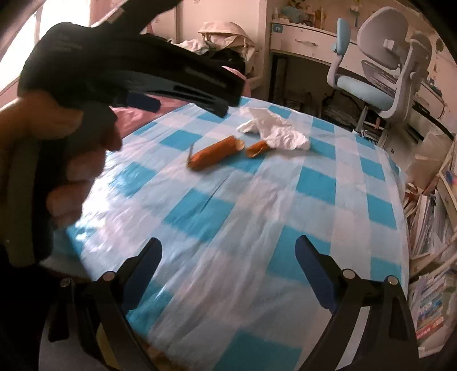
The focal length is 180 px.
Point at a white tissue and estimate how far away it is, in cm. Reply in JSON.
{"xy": [276, 130], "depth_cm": 27.6}
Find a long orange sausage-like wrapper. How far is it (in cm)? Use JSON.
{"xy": [218, 151], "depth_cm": 23.3}
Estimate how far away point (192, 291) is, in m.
0.12
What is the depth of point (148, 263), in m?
0.09
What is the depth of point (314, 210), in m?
0.18
